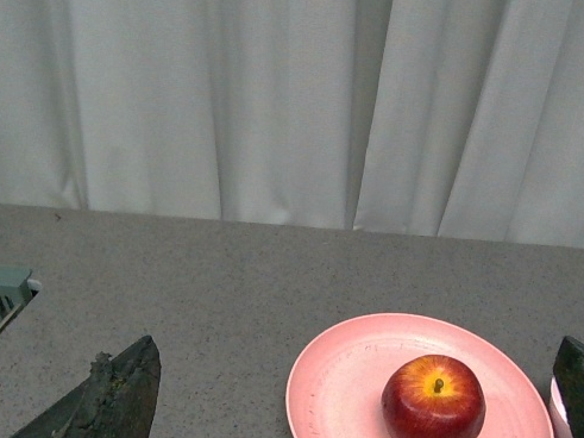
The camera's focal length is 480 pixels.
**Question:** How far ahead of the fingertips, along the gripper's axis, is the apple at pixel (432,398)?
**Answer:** Approximately 0.182 m

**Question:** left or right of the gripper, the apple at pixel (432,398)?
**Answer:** Right

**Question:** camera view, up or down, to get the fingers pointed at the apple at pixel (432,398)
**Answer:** Down

